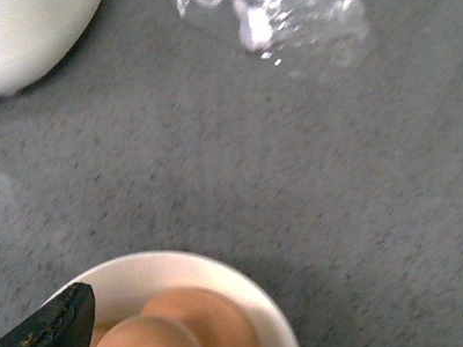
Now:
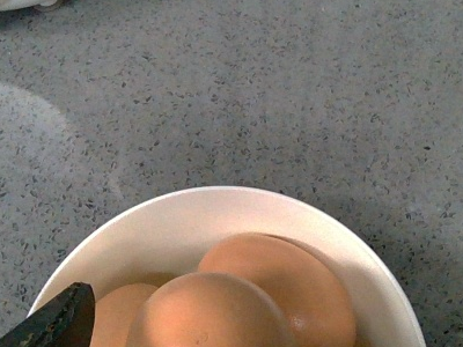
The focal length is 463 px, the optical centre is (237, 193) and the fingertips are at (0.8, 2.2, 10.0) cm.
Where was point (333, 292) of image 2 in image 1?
[243, 330]
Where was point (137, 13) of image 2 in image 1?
[87, 103]
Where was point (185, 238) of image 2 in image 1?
[130, 292]
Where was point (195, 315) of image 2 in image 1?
[138, 345]
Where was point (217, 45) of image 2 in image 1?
[155, 132]
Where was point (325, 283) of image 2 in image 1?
[237, 324]
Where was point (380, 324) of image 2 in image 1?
out of view
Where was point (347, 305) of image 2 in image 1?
[253, 340]
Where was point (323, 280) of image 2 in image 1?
[235, 321]
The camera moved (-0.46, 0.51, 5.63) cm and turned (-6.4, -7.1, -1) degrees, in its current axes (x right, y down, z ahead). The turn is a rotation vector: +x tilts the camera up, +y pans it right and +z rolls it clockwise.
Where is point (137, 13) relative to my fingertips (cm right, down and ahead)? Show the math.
Match in image 1: (87, 103)
Lens distortion: small
Corrected for the turn = (87, 103) rotated by (6.4, 7.1, 1) degrees = (147, 50)
Disparity in y = 50 - 13 = 37 px
Pixels from centre = 50 - 193 = -143 px
Depth = (focal length * move down - pixels from centre * move ahead) / disparity = (463 * 0.51 - (-143) * 5.63) / 37 = (236.13 - (-805.09)) / 37 = 1041.22 / 37 = 28.1 cm
Right of the camera = (x - centre x) * depth / focal length = (137 - 237) * 28.1 / 463 = -6.1 cm
Down from the camera = (y - centre y) * depth / focal length = (13 - 193) * 28.1 / 463 = -10.9 cm
From the fingertips = (right, down, depth) - fingertips = (-6.1, -10.9, 28.1) - (0.8, 2.2, 10.0) = (-6.9, -13.1, 18.1) cm
Between the fingers? no
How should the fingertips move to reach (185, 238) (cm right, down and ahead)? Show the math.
Match in image 1: (130, 292)
Lens distortion: small
Corrected for the turn = (130, 292) rotated by (6.4, 7.1, 1) degrees = (189, 236)
Disparity in x = 189 - 185 = 4 px, too small to triangulate
Estimated depth ≈ 16.0 cm
Right of the camera = (x - centre x) * depth / focal length = (185 - 237) * 16.0 / 463 = -1.8 cm
Down from the camera = (y - centre y) * depth / focal length = (238 - 193) * 16.0 / 463 = 1.6 cm
From the fingertips = (right, down, depth) - fingertips = (-1.8, 1.6, 16.0) - (0.8, 2.2, 10.0) = (-2.6, -0.6, 6.0) cm
Between the fingers? no
